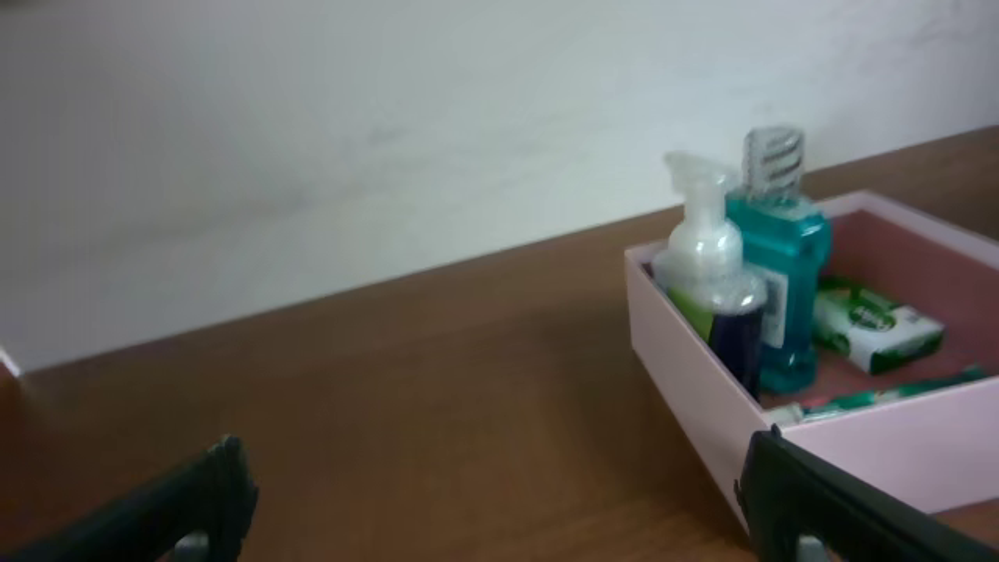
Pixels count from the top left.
In order to align with the blue mouthwash bottle at 782,224, should the arm translate left or right?
right

What's the approach-axis offset to the blue mouthwash bottle at 782,224 from the fingertips in millimetres? Spell it out.
two hundred eight millimetres

